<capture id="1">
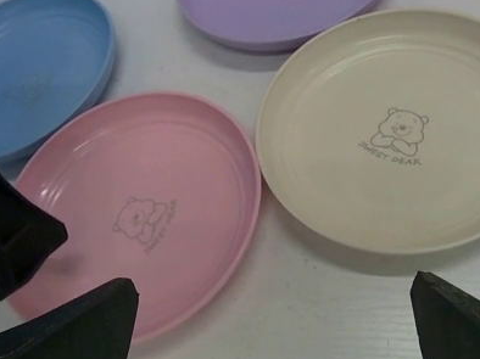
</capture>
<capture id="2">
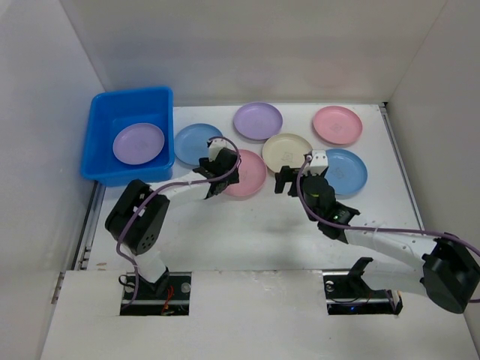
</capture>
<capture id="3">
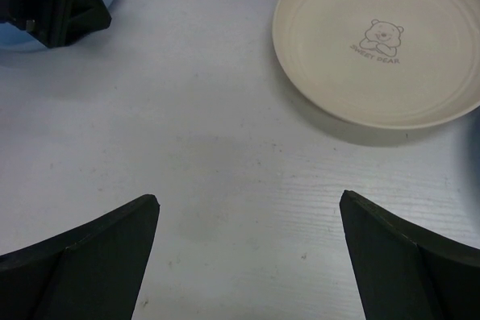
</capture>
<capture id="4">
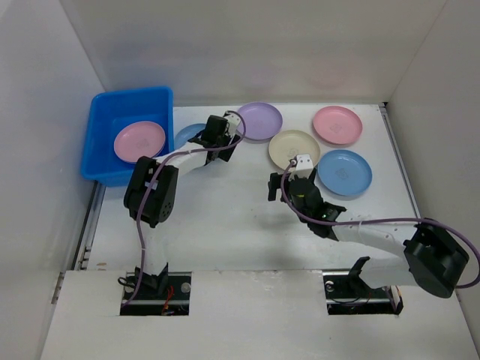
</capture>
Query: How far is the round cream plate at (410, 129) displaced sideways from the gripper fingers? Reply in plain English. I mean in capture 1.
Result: 92 mm to the right.
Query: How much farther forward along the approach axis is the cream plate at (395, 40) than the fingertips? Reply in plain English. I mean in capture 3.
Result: Around 189 mm forward.
